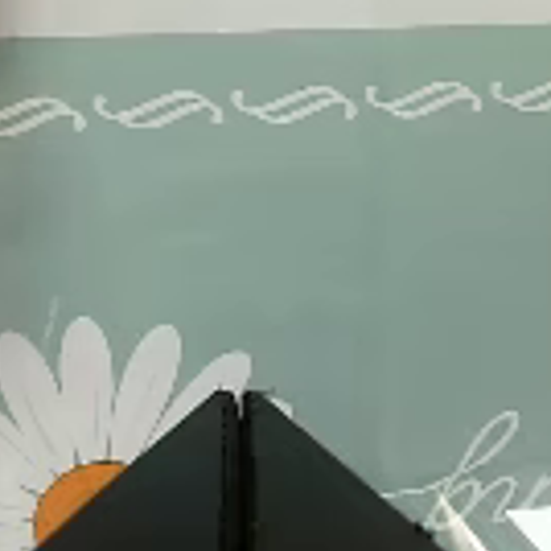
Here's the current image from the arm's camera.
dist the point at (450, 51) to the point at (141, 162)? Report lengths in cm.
8.4 cm
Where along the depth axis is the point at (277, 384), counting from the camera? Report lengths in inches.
10.7 in
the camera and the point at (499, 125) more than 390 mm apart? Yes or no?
No
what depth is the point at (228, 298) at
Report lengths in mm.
262 mm
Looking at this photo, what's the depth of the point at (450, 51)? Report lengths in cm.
25.6 cm
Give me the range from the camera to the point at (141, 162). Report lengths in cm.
24.8 cm
